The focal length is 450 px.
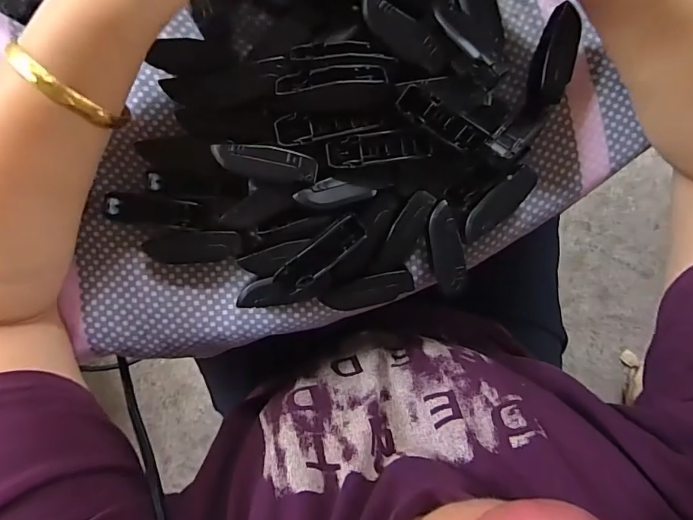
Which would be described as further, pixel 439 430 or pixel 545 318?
pixel 545 318

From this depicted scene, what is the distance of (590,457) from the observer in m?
0.227

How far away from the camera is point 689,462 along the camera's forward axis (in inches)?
7.94

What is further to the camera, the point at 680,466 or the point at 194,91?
the point at 194,91

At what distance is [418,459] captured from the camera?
257mm

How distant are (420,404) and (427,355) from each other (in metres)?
0.040

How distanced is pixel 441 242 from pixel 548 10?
0.150 m

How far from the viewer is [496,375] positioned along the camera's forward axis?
293mm

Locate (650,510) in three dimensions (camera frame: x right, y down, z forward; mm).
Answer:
(129, 106, 200)

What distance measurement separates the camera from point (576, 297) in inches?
43.52

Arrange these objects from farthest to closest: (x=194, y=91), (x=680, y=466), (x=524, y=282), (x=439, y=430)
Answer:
(x=524, y=282) > (x=439, y=430) > (x=194, y=91) > (x=680, y=466)

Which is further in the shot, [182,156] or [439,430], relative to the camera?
[439,430]

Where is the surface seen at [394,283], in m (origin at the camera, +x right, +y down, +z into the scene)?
(0.028, 0.013, 0.261)

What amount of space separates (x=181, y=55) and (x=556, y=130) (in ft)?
0.730

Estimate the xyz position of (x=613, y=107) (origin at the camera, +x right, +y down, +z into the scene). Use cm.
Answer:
(16.1, -9.2, 26.5)

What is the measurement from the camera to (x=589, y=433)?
0.788 feet

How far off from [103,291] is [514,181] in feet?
0.819

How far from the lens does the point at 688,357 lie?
22.6 centimetres

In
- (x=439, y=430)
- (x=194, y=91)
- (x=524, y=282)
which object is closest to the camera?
(x=194, y=91)

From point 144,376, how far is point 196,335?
0.969 meters

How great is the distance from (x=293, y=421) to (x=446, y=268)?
12.9cm

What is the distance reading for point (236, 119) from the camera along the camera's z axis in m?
0.259

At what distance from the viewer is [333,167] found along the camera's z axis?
23.5 centimetres
